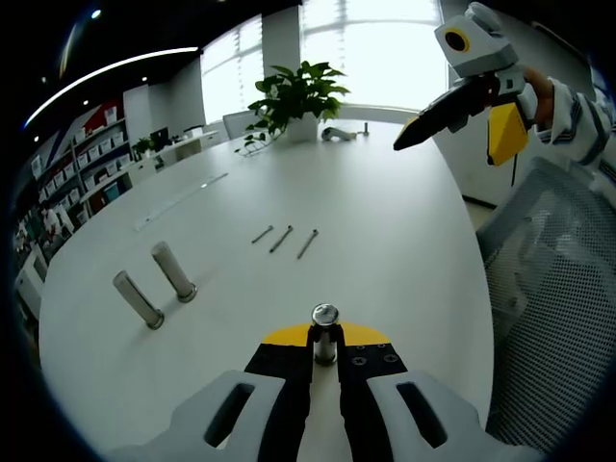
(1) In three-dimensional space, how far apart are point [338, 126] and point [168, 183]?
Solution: About 101.5 centimeters apart.
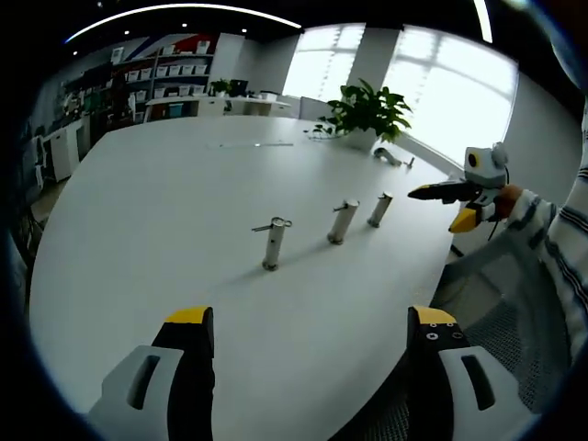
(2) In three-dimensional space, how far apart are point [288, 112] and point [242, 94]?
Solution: About 99.9 centimeters apart.
